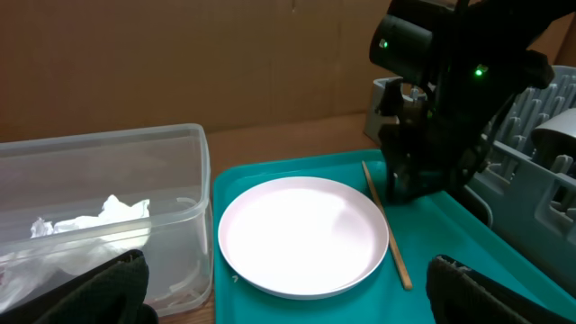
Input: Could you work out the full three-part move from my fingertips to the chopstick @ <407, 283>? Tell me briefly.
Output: It needs 11.4 centimetres right, 15.4 centimetres down and 13.0 centimetres forward.
